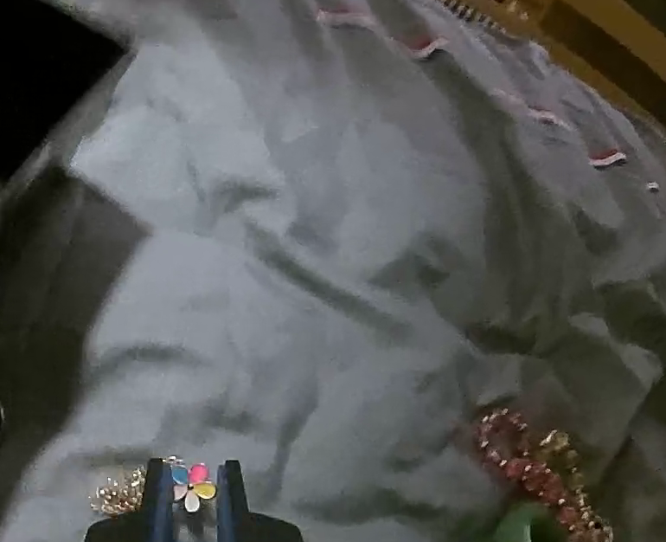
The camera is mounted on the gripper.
Query: How much deeper does the surface at x=220, y=196 sit in the image than the surface at x=240, y=521? Report lengths in millimetres.
Result: Approx. 119 mm.
Query: What's the depth to the surface at x=80, y=309? Report lengths in millimetres.
Result: Approx. 149 mm.
Query: Distance of the surface at x=327, y=196 from the lens? Report lengths in millimetres.
Result: Approx. 236 mm.
